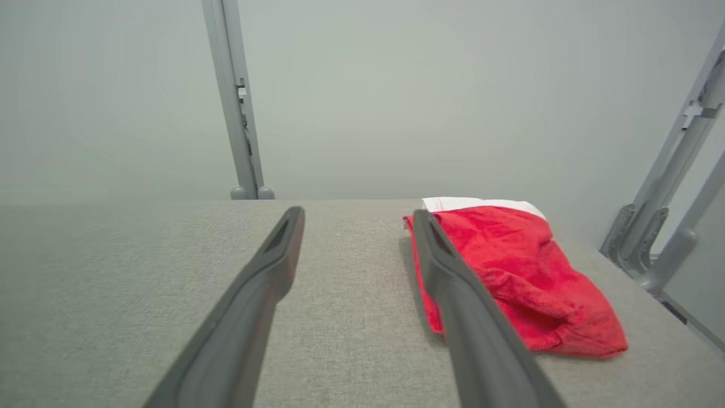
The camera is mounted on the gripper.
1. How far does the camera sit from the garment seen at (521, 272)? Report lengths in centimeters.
23 centimeters
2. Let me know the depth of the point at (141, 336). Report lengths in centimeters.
20 centimeters
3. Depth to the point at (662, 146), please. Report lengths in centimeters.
66 centimeters
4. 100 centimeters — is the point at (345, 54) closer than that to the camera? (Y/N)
Y
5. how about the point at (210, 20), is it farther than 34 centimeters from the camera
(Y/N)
Y
